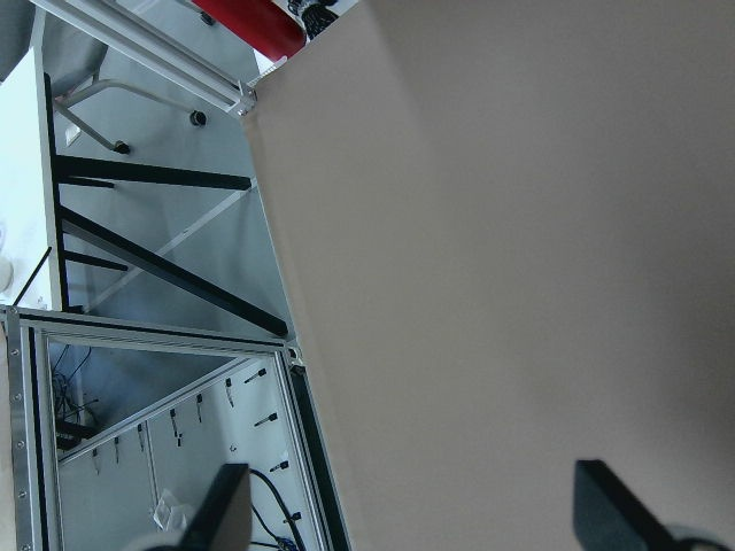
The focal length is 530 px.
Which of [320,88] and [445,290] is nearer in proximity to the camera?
[445,290]

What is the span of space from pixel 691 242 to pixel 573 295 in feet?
0.28

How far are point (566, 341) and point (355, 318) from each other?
18.8 centimetres

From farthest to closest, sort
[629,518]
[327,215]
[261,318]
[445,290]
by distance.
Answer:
[261,318] → [327,215] → [445,290] → [629,518]

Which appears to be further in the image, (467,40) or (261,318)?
(261,318)

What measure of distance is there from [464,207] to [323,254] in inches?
5.85

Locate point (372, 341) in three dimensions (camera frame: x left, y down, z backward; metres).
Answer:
(-0.004, 0.057, -0.486)

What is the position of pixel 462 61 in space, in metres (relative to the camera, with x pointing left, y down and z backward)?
(-0.087, -0.200, -0.491)

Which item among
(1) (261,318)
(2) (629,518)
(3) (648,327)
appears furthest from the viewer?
(1) (261,318)

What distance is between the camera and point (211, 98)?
564 mm

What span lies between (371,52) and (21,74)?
105.0 centimetres

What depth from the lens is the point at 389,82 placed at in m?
0.53

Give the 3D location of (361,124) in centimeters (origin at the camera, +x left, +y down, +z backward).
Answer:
(0.7, -15.4, -53.3)

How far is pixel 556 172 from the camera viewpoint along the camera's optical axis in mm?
432

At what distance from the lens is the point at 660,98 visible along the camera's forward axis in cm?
40.4

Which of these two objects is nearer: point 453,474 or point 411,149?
point 453,474

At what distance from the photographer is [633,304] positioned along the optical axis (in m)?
0.39

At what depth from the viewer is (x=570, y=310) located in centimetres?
40.7

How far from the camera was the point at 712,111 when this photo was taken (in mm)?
384

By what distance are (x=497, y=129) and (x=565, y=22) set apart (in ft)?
0.34

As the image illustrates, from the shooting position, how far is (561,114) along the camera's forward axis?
43.9 cm

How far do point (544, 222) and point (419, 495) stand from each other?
24.4 cm

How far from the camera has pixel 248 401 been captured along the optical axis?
1410 mm
